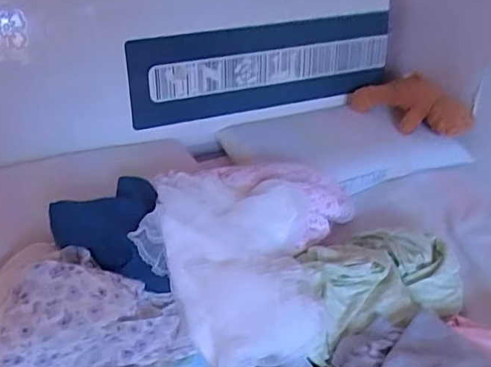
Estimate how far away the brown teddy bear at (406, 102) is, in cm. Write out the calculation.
Opposite edges: (364, 86), (462, 134)
Actual size: about 34.2 cm
Apparent size = sqrt((462 - 364)^2 + (134 - 86)^2) = 109 px
Focal length: about 520 px
Depth = focal length * actual size / apparent size = 520 * 34.2 / 109 = 163.2 cm
